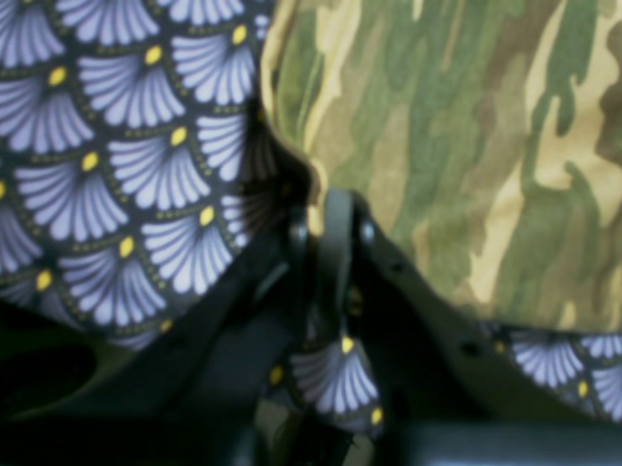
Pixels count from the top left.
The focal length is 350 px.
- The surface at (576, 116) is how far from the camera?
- 13.1 centimeters
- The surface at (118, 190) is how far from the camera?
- 11.4 centimeters
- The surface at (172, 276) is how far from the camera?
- 11.6 centimeters
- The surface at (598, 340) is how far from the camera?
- 13.4 centimeters
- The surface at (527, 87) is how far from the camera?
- 12.7 centimeters
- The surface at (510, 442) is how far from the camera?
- 3.9 centimeters
